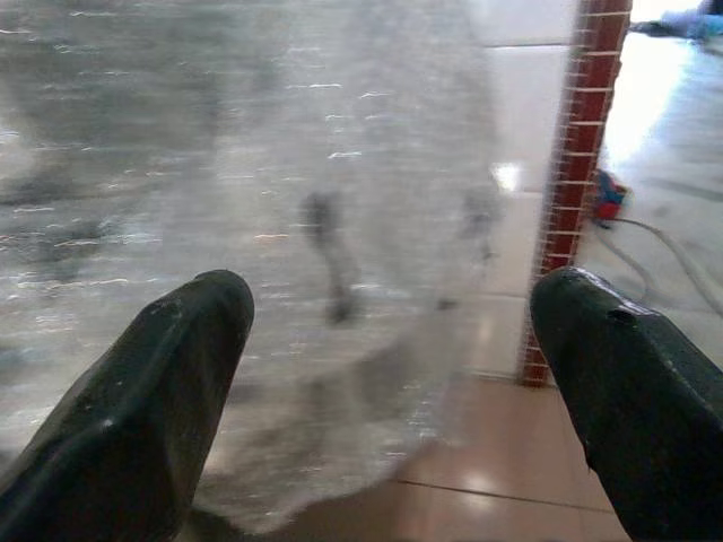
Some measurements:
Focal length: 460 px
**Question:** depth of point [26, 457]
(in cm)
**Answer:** It's roughly 5.6 cm from the lens.

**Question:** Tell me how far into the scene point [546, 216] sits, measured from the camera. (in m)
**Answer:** Around 0.814 m.

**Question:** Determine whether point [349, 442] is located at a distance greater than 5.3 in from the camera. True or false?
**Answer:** True

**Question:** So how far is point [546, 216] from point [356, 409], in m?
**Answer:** 0.636 m

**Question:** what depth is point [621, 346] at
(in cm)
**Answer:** 7.1 cm or so.

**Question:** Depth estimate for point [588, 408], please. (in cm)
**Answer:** It's 8.0 cm away.

